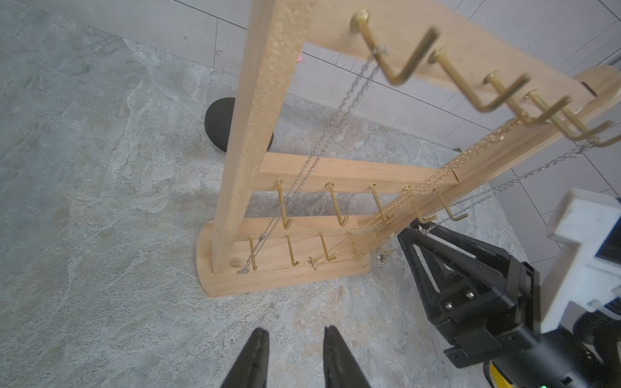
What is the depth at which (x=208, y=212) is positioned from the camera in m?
0.286

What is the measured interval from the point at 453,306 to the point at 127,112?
1.458 feet

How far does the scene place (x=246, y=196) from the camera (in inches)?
5.27

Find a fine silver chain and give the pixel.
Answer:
(326, 136)

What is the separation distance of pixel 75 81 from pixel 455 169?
0.477 metres

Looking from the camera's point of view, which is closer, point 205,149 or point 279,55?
point 279,55

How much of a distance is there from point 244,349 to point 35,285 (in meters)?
0.253

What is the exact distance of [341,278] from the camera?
0.322 m

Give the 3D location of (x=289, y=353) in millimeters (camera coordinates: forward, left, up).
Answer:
(248, 25, -169)

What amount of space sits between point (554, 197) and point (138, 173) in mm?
847

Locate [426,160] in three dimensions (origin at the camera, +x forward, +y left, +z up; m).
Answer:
(0.581, -0.283, 0.076)

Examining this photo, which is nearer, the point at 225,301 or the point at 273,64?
the point at 273,64

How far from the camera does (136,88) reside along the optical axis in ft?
1.090

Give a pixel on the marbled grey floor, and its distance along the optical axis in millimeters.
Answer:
(87, 202), 234 millimeters

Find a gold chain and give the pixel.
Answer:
[438, 174]

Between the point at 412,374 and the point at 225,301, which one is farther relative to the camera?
the point at 412,374

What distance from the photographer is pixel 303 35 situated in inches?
2.79

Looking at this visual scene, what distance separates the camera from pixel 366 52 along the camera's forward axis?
8.7 centimetres

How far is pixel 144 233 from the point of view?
0.799 feet

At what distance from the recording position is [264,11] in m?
0.069

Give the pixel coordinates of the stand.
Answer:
[262,98]
